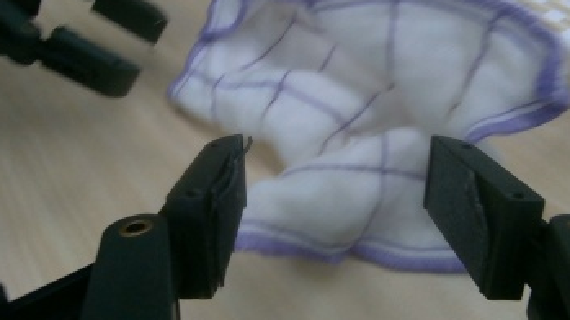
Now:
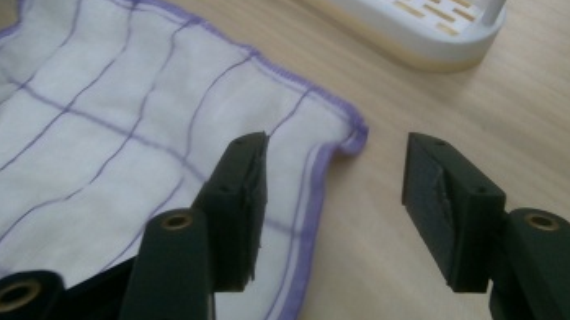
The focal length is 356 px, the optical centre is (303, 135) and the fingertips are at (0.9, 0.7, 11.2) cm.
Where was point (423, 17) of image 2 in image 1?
[563, 32]
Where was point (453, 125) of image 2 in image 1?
out of view
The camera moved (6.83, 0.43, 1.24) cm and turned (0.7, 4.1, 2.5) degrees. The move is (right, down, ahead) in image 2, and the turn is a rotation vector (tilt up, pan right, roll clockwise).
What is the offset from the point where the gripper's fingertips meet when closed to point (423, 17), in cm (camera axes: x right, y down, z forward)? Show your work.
In image 1: (563, 32)
Lens distortion: small
With the camera's turn undone = (563, 32) rotated by (-0.7, -4.1, -2.5) degrees = (521, 31)
Shift in x = 521 - 423 = 98 px
Pixels from centre = 521 - 303 = 218 px
Depth = (focal length * move right - pixels from centre * move ahead) / shift = (356 * 6.83 - 218 * 1.24) / 98 = (2431.48 - 270.32) / 98 = 2161.16 / 98 = 22.1 cm
Right of the camera = (x - centre x) * depth / focal length = (423 - 303) * 22.1 / 356 = 7.4 cm
Down from the camera = (y - centre y) * depth / focal length = (17 - 135) * 22.1 / 356 = -7.3 cm
From the fingertips = (right, down, depth) - fingertips = (7.4, -7.3, 22.1) - (0.9, 0.7, 11.2) = (6.5, -8.0, 10.9) cm
Between the fingers? no
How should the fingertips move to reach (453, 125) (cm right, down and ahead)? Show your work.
In image 1: out of view, so can't triangulate
Estimated depth: about 19.1 cm
Right of the camera = (x - centre x) * depth / focal length = (453 - 303) * 19.1 / 356 = 8.0 cm
Down from the camera = (y - centre y) * depth / focal length = (125 - 135) * 19.1 / 356 = -0.5 cm
From the fingertips = (right, down, depth) - fingertips = (8.0, -0.5, 19.1) - (0.9, 0.7, 11.2) = (7.1, -1.2, 7.9) cm
Between the fingers? no
